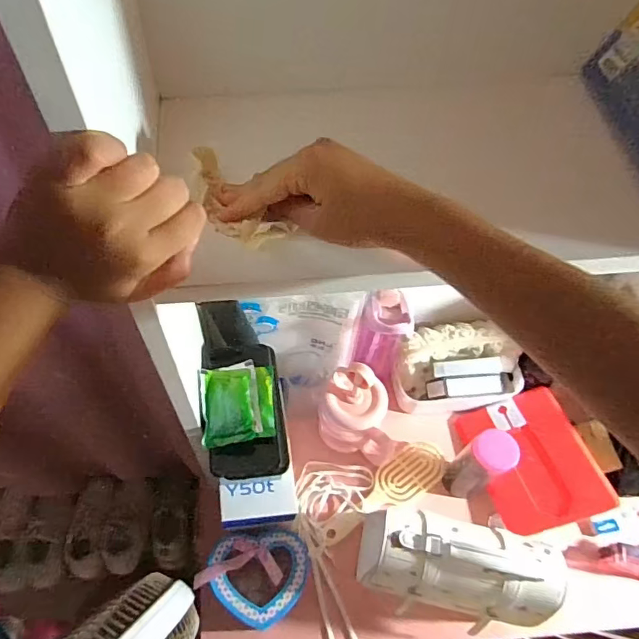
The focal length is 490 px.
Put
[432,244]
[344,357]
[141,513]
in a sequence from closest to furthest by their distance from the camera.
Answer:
[432,244], [344,357], [141,513]

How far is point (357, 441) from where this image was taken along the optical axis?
29.06 inches

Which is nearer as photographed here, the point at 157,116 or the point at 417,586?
the point at 157,116

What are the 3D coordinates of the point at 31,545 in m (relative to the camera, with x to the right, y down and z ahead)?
(-0.725, 0.569, 1.118)

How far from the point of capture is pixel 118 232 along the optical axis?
23.8 cm

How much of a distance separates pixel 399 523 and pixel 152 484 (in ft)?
3.00

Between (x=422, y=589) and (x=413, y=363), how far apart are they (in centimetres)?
32.8

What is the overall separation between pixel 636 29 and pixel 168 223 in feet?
1.40

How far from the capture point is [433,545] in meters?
0.53

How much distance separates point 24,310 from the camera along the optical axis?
0.829ft

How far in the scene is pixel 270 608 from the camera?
569mm

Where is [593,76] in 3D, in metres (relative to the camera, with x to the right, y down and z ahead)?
(0.240, -0.214, 0.481)

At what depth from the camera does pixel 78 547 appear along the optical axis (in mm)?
1146

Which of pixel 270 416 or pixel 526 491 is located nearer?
pixel 270 416

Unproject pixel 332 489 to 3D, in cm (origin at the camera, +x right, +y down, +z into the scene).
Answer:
(1.6, 26.0, 72.8)

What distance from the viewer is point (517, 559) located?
0.52m

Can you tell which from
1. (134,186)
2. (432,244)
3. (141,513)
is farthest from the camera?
(141,513)

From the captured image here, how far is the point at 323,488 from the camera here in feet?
2.38

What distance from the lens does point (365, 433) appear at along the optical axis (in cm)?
72.8

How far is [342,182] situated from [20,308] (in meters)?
0.20

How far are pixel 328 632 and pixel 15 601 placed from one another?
2.929ft

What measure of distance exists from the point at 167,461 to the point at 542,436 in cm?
94.1

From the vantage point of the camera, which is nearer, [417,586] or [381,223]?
[381,223]
